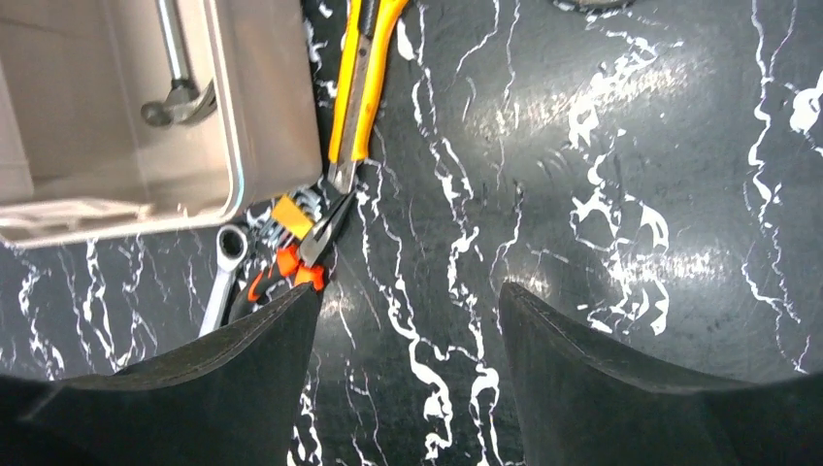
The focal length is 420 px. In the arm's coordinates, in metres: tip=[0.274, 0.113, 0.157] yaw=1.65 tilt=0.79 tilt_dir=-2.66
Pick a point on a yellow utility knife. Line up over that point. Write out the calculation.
Yellow utility knife: pixel (349, 141)
Where the gripper would land: (476, 230)
Offset right in the picture ≈ -0.087 m
Offset up in the picture ≈ 0.060 m
Picture right, in the arm's axes = (cos(yaw), sin(yaw)) = (cos(1.65), sin(1.65)) = (-0.079, 0.997)
Picture up, in the arm's axes = (-sin(yaw), cos(yaw)) = (-0.997, -0.079)
Move = offset right × picture right + offset up × picture up = -0.087 × (-0.079, 0.997) + 0.060 × (-0.997, -0.079) = (-0.053, -0.091) m
Target = tip + move = (0.274, 0.113) + (-0.053, -0.091) = (0.221, 0.022) m
Distance to move = √((-0.053)² + (-0.091)²) = 0.105 m
Lined up to begin with (within 0.02 m)? 0.105 ≥ 0.02, so no
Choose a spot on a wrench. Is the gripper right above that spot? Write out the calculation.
Wrench: pixel (232, 238)
Where the gripper would land: (476, 230)
Offset right in the picture ≈ -0.206 m
Offset up in the picture ≈ -0.016 m
Picture right, in the arm's axes = (cos(yaw), sin(yaw)) = (cos(1.65), sin(1.65)) = (-0.079, 0.997)
Picture up, in the arm's axes = (-sin(yaw), cos(yaw)) = (-0.997, -0.079)
Move = offset right × picture right + offset up × picture up = -0.206 × (-0.079, 0.997) + (-0.016) × (-0.997, -0.079) = (0.032, -0.204) m
Target = tip + move = (0.274, 0.113) + (0.032, -0.204) = (0.306, -0.091) m
Distance to move = √(0.032² + (-0.204)²) = 0.206 m
Lined up (within 0.02 m)? 0.206 ≥ 0.02, so no
